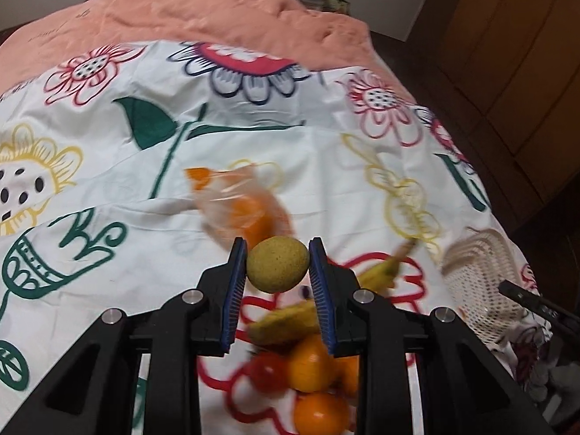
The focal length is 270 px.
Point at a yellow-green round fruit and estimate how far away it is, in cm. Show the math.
Position in the image: (277, 264)
Edges: (278, 236), (278, 293)
Size in the image = 293 - 236 = 57 px
Physical size: about 2.4 cm
Depth = focal length * physical size / size in the image = 270 * 2.4 / 57 = 11.4 cm
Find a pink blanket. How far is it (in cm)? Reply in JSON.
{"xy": [191, 18], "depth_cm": 65.7}
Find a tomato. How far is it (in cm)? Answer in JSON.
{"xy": [269, 370], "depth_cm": 13.7}
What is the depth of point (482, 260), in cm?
33.2
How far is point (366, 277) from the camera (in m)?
0.18
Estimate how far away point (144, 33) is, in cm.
61.3
